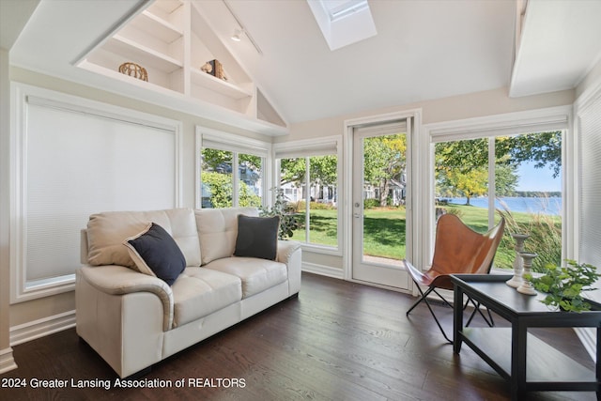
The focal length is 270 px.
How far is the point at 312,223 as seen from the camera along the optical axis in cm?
424

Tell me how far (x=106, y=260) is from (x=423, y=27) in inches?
134

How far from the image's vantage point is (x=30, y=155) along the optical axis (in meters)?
2.17

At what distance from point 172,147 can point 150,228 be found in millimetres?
1342

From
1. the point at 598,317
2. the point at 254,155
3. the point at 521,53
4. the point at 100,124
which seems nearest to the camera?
the point at 598,317

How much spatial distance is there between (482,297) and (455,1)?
2.41m

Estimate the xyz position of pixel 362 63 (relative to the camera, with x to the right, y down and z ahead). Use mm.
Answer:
(698, -1556, 3061)

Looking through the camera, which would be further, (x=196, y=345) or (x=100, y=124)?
(x=100, y=124)

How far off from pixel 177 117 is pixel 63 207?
1.45m

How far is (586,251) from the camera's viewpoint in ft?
7.16

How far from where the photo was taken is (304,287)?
134 inches

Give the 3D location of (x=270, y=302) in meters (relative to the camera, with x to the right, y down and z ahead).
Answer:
(-0.29, 1.01, 2.66)

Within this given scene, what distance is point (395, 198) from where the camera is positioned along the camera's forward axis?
11.3ft

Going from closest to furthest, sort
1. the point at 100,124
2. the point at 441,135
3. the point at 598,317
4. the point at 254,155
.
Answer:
1. the point at 598,317
2. the point at 100,124
3. the point at 441,135
4. the point at 254,155

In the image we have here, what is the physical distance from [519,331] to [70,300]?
3.34 meters

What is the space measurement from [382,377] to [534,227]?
7.30 feet

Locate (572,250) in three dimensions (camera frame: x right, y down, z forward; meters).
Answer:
(2.45, 0.45, 2.43)

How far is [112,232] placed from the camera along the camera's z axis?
6.89 feet

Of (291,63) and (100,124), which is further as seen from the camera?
(291,63)

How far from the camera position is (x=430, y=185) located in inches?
125

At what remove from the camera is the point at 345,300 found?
298 cm

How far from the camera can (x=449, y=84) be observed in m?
2.94
